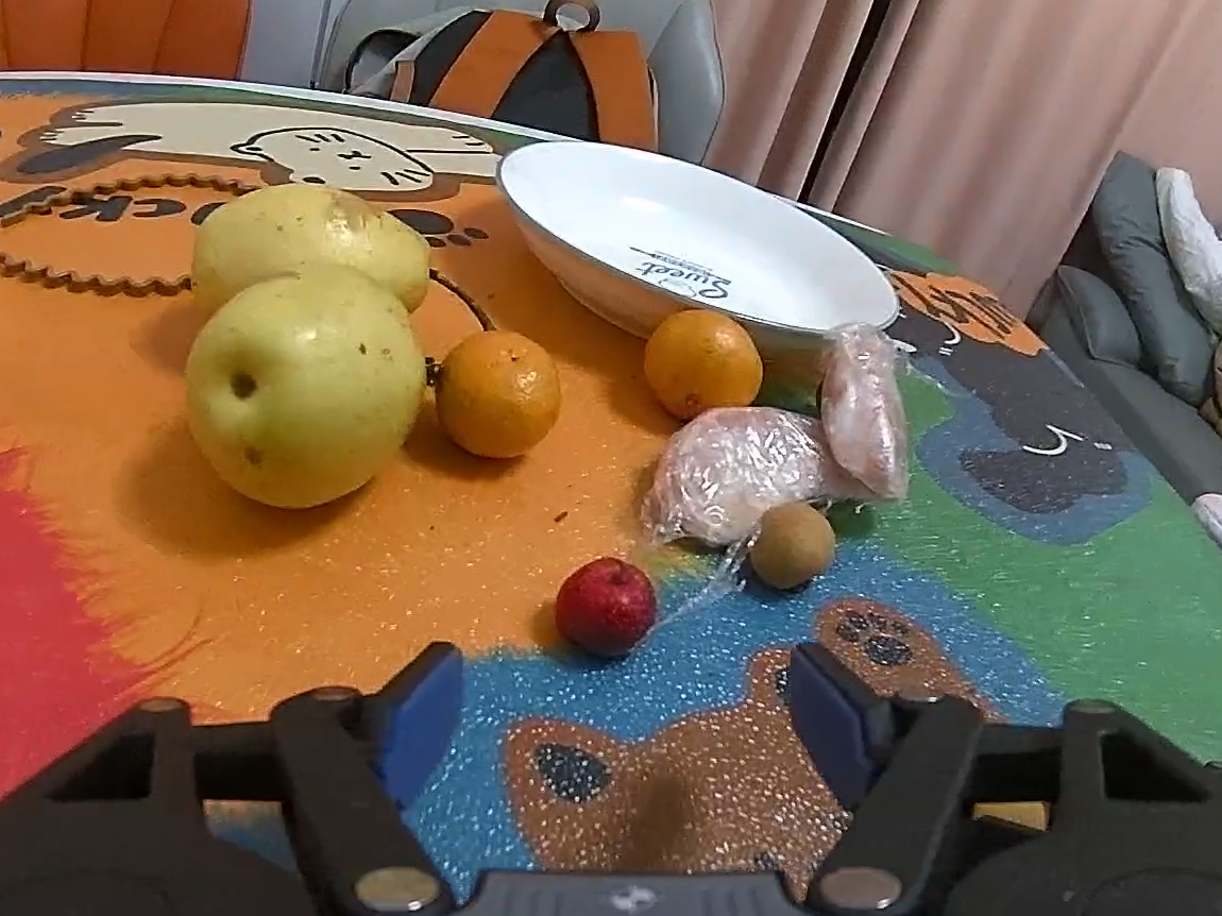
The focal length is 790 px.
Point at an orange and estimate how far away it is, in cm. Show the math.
Location: (498, 393)
Edge pixels: (450, 440), (542, 348)
Apparent span = sqrt((542 - 450)^2 + (440 - 348)^2) = 130 px
Physical span: about 4.0 cm
Distance = focal length * physical span / apparent span = 790 * 4.0 / 130 = 24.3 cm
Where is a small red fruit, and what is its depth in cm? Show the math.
Location: (605, 605)
Edge pixels: (561, 586), (651, 631)
Apparent span = sqrt((651 - 561)^2 + (631 - 586)^2) = 101 px
Physical span: about 2.5 cm
Distance = focal length * physical span / apparent span = 790 * 2.5 / 101 = 19.6 cm
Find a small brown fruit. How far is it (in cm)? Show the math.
Location: (792, 542)
Edge pixels: (759, 578), (822, 514)
Apparent span = sqrt((822 - 759)^2 + (578 - 514)^2) = 90 px
Physical span: about 2.7 cm
Distance = focal length * physical span / apparent span = 790 * 2.7 / 90 = 23.7 cm
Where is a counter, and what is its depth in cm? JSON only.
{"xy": [1010, 590], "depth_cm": 28.2}
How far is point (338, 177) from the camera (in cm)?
39.5
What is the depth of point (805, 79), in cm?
155.3
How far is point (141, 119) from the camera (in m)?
0.402
